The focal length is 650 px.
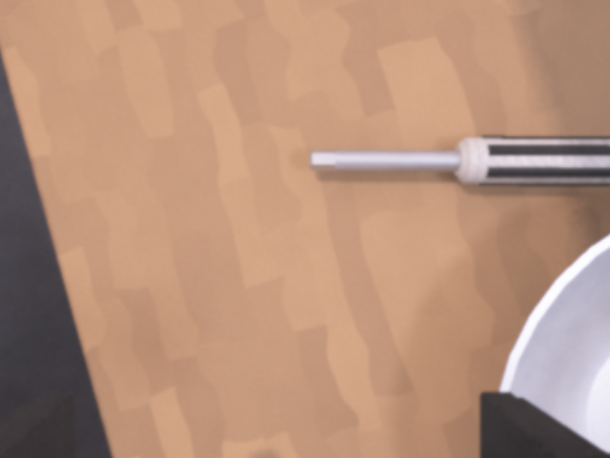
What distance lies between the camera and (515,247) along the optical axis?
0.287 m

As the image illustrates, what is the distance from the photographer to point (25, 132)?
0.277m

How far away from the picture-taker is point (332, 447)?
28.2cm

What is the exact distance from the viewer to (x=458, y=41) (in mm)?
286

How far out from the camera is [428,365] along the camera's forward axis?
0.933 feet

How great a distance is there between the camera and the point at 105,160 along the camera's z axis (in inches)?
10.95

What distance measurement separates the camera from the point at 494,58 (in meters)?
0.287

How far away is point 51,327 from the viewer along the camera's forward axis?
3.739 ft
